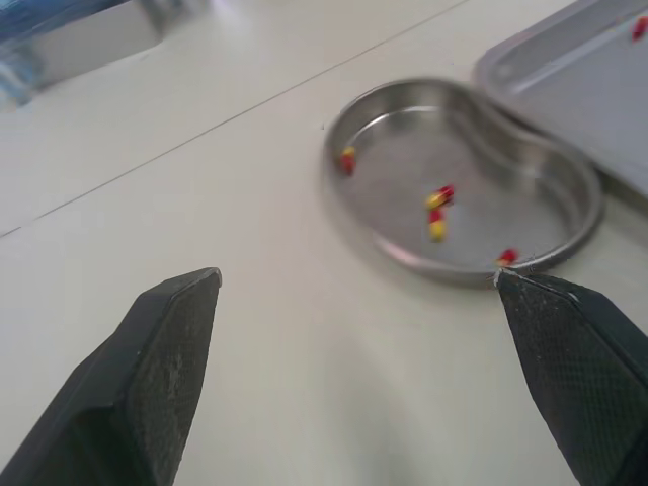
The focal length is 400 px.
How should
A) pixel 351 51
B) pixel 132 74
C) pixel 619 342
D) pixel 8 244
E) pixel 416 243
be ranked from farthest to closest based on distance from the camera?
1. pixel 132 74
2. pixel 351 51
3. pixel 8 244
4. pixel 416 243
5. pixel 619 342

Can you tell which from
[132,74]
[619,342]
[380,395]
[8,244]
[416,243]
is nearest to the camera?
[619,342]

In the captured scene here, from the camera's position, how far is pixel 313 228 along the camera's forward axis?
255mm

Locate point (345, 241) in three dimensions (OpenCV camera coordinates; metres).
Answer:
(0.010, 0.000, 0.243)

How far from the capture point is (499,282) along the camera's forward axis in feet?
0.332

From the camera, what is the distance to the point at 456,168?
0.258 m

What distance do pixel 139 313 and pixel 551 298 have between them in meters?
0.078

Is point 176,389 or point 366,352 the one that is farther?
point 366,352

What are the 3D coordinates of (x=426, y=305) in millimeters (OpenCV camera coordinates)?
(49, 32, 204)

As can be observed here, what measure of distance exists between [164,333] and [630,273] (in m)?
0.209

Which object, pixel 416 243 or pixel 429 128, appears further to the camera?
pixel 429 128

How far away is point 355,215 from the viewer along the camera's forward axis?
0.776 feet

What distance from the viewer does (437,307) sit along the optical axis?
0.202m

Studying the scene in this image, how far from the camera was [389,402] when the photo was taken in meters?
0.180

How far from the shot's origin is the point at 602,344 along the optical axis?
0.064 m

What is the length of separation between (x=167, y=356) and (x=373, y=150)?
0.241 meters

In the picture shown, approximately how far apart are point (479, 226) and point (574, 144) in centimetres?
6.6

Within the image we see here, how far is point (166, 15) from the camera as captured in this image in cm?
55.4

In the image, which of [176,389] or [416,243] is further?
[416,243]

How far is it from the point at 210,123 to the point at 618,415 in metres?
0.375

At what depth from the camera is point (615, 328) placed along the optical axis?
0.066 meters

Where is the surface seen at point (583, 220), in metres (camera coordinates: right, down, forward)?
(0.122, -0.010, 0.191)

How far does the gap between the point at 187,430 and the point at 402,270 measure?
16.0 cm
